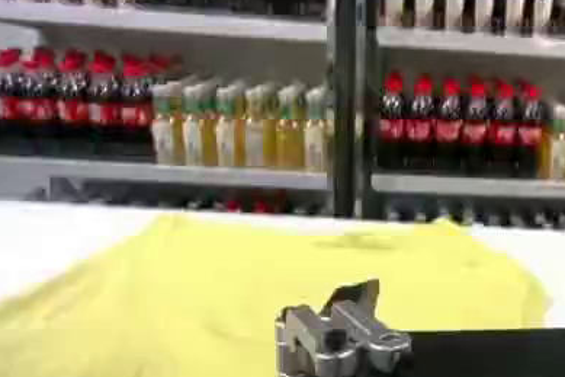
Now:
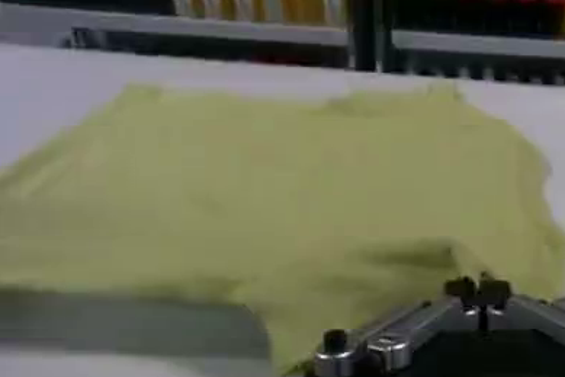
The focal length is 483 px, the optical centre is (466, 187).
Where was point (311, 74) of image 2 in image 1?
[283, 222]
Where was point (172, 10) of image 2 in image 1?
[153, 159]
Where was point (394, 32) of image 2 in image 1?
[373, 176]
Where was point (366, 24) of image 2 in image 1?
[347, 168]
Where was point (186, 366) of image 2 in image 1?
out of view
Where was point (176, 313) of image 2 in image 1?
out of view
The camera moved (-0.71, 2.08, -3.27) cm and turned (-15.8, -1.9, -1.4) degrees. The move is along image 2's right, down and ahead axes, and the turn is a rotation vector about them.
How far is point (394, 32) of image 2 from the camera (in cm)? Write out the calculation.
In image 1: (373, 176)
Lens distortion: small
Without the rotation = (373, 176) rotated by (15.8, 1.9, 1.4) degrees = (388, 37)
Disparity in x = 388 - 394 = -6 px, too small to triangulate
Depth ≈ 119.0 cm
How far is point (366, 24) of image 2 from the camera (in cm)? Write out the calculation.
In image 1: (347, 168)
Lens distortion: small
Without the rotation = (347, 168) rotated by (15.8, 1.9, 1.4) degrees = (360, 27)
Disparity in x = 360 - 366 = -6 px, too small to triangulate
Depth ≈ 111.2 cm
